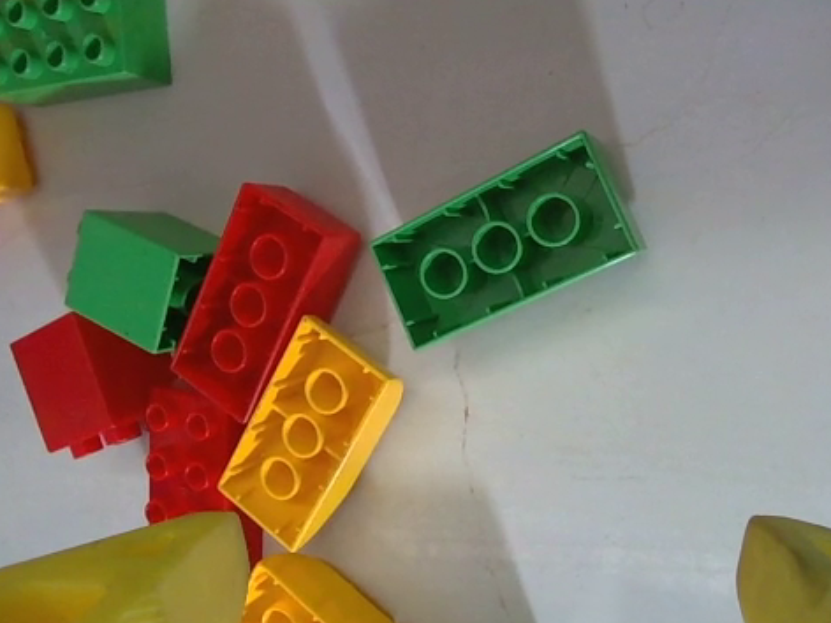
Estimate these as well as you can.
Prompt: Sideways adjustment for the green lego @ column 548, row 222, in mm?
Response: Right by 14 mm.

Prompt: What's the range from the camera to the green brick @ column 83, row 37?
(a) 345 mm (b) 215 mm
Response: (b) 215 mm

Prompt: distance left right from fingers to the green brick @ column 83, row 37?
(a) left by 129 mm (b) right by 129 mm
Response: (a) left by 129 mm

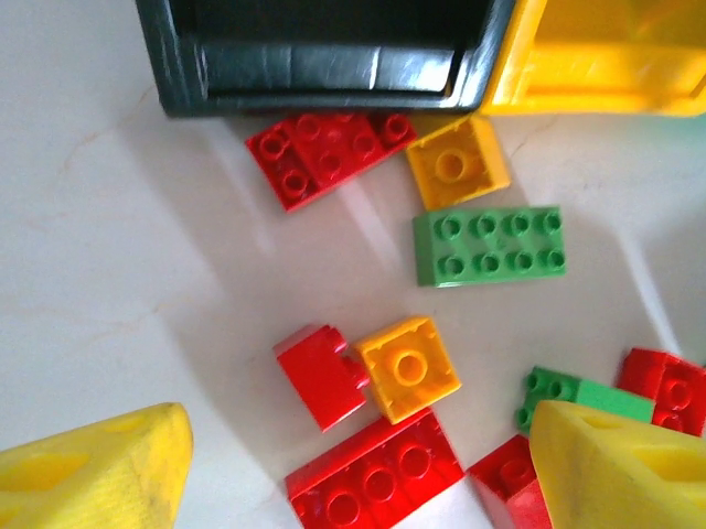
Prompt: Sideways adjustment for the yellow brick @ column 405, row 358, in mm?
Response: Right by 19 mm.

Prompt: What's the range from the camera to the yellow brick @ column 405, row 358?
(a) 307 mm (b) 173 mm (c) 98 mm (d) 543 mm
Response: (b) 173 mm

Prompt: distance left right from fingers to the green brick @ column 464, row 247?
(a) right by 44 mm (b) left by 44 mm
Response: (a) right by 44 mm

